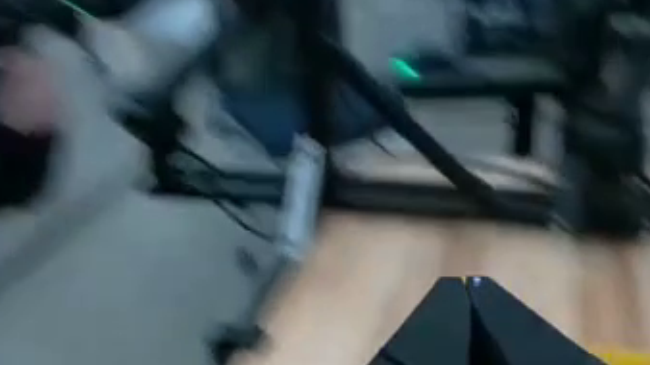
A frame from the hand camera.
nearer to lens (the spot at pixel x=458, y=233 / the spot at pixel x=545, y=102)	the spot at pixel x=458, y=233
estimated depth of the spot at pixel x=477, y=235	76.7 cm
farthest of the spot at pixel x=535, y=58 and the spot at pixel x=435, y=196	the spot at pixel x=535, y=58
depth at the spot at pixel x=124, y=196	271.7 cm
camera range to the spot at pixel x=525, y=91	107.9 cm
